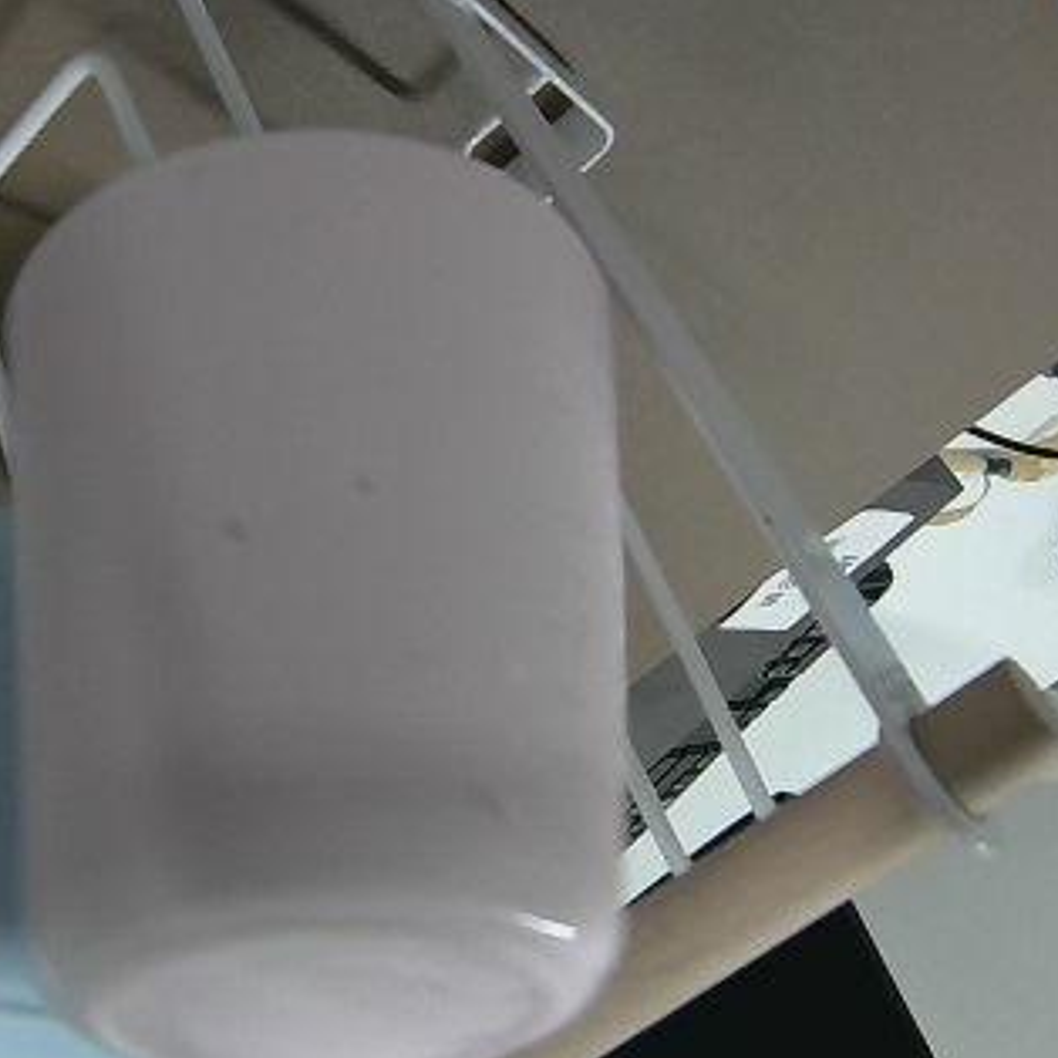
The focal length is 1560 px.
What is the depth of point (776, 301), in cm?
41.3
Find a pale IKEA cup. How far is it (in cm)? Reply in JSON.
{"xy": [315, 439], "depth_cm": 15.5}
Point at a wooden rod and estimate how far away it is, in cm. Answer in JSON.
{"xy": [988, 736], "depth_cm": 17.6}
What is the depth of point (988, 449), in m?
0.786
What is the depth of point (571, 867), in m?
0.154
